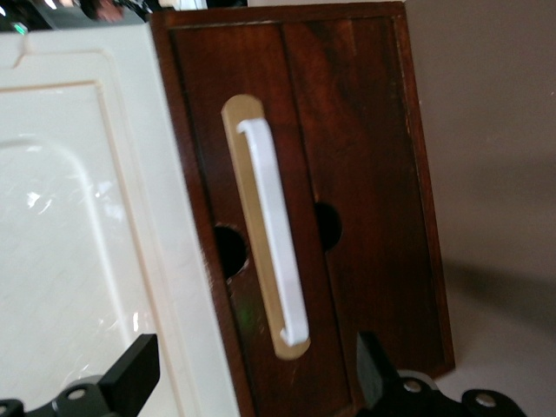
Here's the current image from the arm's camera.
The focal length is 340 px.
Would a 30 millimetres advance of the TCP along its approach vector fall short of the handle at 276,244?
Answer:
yes
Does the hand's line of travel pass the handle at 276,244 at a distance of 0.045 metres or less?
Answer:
yes
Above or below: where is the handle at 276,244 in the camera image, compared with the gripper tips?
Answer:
above
